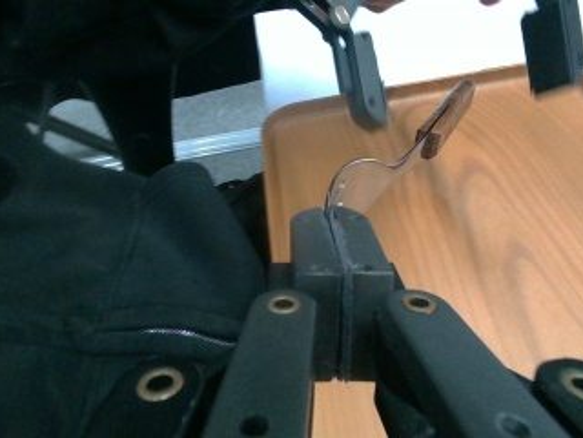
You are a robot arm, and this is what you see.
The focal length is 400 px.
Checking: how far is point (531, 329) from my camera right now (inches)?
about 7.9in
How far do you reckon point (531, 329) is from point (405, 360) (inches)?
about 6.9in
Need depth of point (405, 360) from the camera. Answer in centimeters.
about 6.5cm
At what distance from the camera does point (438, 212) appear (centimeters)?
about 25.7cm
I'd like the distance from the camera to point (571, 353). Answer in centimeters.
about 19.1cm
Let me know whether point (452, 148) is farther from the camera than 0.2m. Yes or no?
yes
